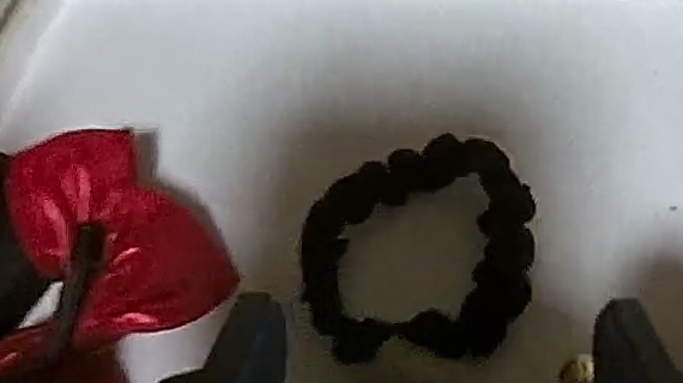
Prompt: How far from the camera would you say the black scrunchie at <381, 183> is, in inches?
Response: 8.1 inches from the camera.

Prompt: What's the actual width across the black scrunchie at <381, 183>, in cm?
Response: The black scrunchie at <381, 183>: about 6.3 centimeters.

